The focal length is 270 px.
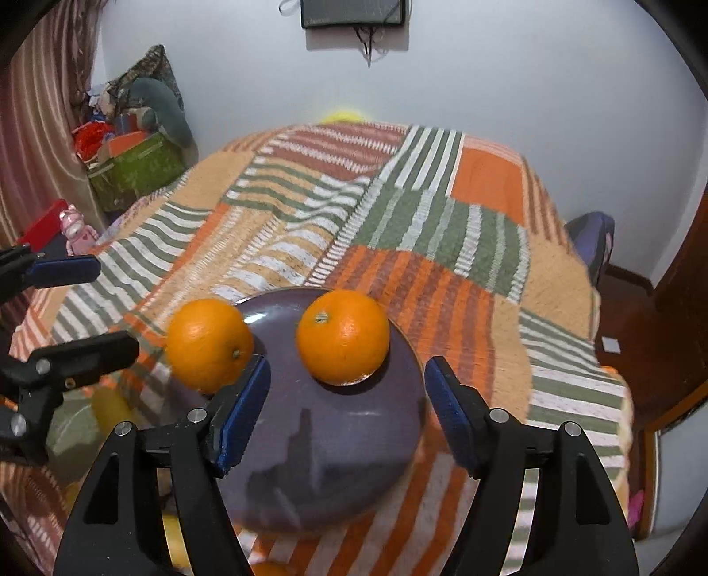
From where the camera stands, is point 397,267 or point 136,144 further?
point 136,144

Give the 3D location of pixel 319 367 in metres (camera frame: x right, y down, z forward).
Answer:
(-0.016, 0.044, 0.161)

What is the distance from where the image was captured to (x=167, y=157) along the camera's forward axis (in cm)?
113.0

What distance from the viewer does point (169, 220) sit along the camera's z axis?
0.343m

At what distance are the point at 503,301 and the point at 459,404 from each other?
22.1 centimetres

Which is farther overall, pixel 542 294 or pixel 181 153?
pixel 181 153

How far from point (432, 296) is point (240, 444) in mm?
221

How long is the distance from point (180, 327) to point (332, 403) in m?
0.115

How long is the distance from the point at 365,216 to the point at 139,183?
135.8 centimetres

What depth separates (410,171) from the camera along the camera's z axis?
366 millimetres

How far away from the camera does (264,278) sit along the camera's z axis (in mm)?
252

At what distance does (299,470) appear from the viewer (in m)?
0.147

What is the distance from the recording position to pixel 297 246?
276mm

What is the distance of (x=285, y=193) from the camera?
1.131ft

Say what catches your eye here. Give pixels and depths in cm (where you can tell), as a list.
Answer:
- pink toy (80,233)
- plate (328,465): 14.7 cm

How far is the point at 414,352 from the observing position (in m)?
0.186

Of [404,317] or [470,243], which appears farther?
[470,243]

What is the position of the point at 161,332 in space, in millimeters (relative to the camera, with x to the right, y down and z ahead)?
(-186, 38, 229)
